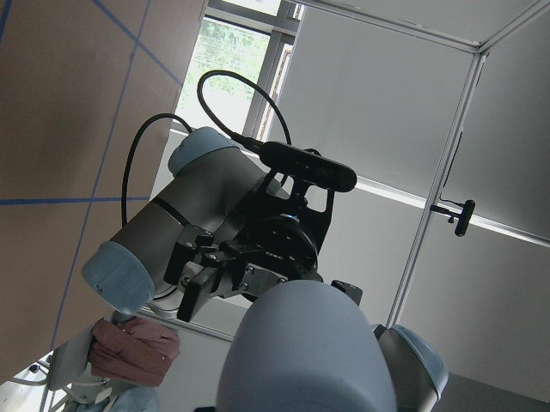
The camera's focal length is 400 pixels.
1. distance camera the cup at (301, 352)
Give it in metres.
The cup at (301, 352) sits about 0.125 m away.
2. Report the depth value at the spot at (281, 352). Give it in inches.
It's roughly 5.0 in from the lens.
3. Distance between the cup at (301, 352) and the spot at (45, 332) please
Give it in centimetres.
Just about 104.3 cm.
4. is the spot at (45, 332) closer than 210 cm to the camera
yep
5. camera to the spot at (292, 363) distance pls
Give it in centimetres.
Somewhere near 12.1 cm.
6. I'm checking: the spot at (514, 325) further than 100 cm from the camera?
yep
